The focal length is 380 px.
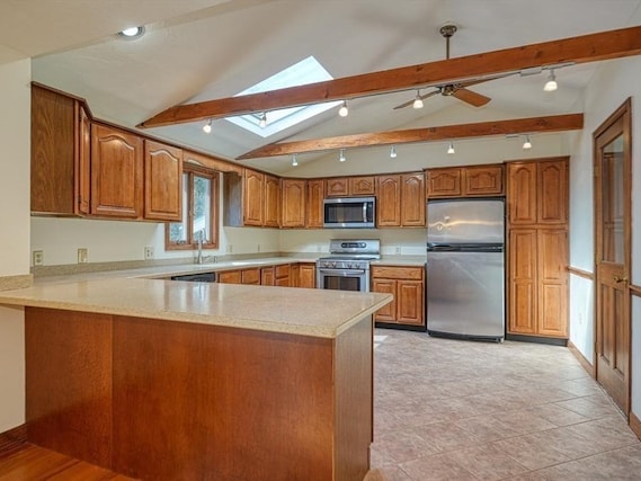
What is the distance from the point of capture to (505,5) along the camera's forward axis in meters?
2.81

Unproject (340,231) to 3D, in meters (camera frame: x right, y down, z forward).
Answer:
(0.31, -0.14, 6.05)

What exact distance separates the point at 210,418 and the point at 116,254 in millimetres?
2411

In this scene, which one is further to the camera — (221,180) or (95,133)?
(221,180)

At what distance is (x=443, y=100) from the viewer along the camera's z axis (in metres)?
5.04

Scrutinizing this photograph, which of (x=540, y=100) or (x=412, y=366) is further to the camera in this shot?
(x=540, y=100)

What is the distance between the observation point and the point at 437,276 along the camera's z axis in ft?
15.8

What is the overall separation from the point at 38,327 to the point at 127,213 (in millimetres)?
1380

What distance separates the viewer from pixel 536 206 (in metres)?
4.54

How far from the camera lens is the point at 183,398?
5.44 feet

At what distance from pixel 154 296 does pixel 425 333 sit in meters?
4.00

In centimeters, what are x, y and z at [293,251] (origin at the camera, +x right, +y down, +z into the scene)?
(-46, 19, 636)

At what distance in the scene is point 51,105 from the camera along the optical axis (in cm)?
233

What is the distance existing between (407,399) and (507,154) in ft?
11.9

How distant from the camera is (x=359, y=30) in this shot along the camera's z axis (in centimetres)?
312

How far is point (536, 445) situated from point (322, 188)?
4241 mm

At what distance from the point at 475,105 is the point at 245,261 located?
10.3ft

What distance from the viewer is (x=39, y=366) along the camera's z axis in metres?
2.00

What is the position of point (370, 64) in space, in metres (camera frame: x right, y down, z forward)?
(0.47, -1.69, 3.70)

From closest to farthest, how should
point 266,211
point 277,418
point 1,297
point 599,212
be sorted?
point 277,418, point 1,297, point 599,212, point 266,211

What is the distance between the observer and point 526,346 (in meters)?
4.48

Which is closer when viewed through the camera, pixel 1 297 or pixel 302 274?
pixel 1 297

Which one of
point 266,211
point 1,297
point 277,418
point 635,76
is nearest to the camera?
point 277,418
